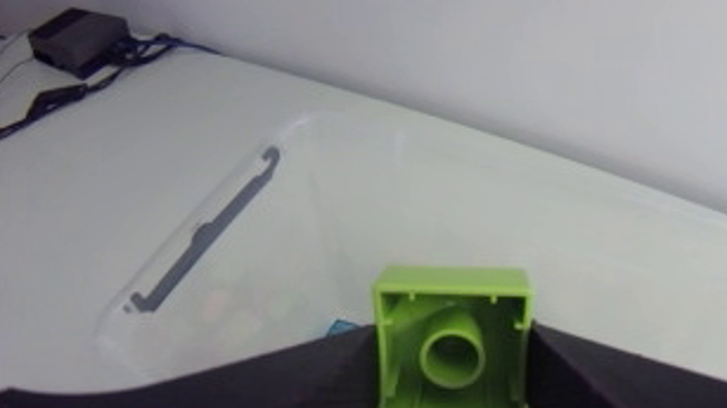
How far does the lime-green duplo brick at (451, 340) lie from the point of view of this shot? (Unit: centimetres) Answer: ~11.4cm
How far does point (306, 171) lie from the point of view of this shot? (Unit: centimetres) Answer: ~31.8cm
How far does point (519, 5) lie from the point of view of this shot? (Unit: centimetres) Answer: ~46.0cm
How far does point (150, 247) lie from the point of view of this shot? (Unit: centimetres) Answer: ~50.2cm
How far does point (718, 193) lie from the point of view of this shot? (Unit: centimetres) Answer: ~44.8cm
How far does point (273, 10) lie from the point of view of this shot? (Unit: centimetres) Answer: ~65.8cm
